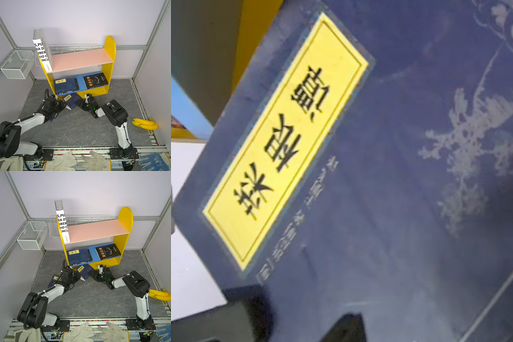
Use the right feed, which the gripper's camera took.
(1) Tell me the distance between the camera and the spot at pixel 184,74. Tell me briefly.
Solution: Looks like 0.168 meters.
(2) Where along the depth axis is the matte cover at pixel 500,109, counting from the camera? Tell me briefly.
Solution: 0.095 meters or so.
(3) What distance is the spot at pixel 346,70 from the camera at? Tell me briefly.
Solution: Around 0.143 meters.
